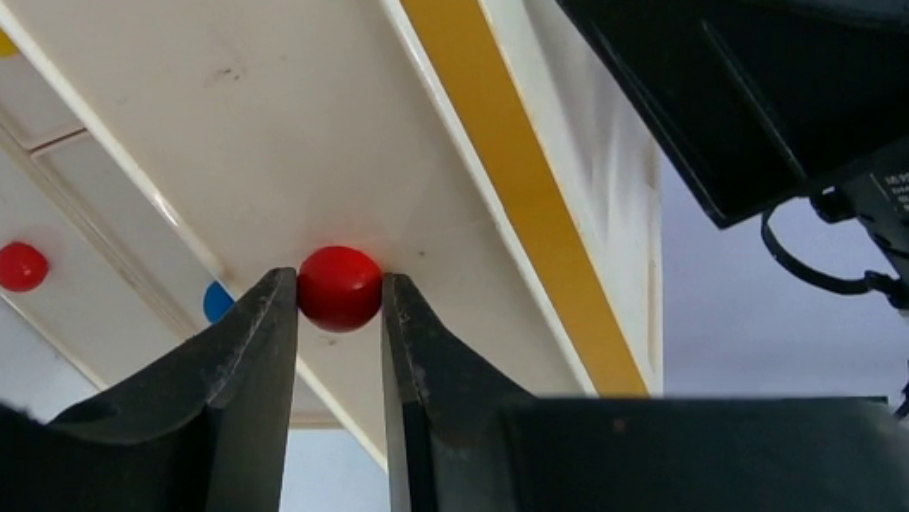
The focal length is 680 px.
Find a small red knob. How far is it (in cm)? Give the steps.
Pixel: (21, 268)
Opposite edges: (2, 250), (37, 285)
Apparent size = sqrt((37 - 2)^2 + (285 - 250)^2) = 49 px
Real size ≈ 1.8 cm
Depth = focal length * real size / apparent size = 680 * 1.8 / 49 = 25.0 cm
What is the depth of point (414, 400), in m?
0.079
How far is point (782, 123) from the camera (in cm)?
16.9
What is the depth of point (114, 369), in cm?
28.8
